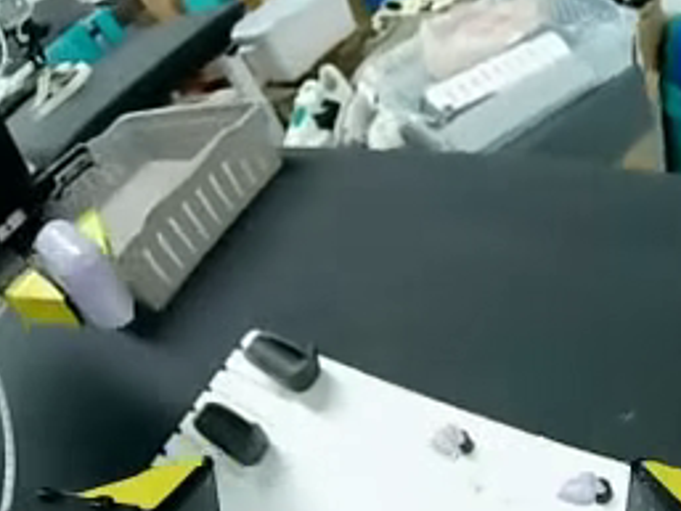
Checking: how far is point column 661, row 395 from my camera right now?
25.9 cm
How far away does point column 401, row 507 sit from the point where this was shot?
27.6 cm
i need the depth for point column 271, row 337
37.6 cm
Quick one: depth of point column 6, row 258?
26.6 cm
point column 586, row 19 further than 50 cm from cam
yes
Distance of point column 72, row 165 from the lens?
31.4 cm
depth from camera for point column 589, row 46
62.6 cm
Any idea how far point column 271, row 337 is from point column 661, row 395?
24.9 cm
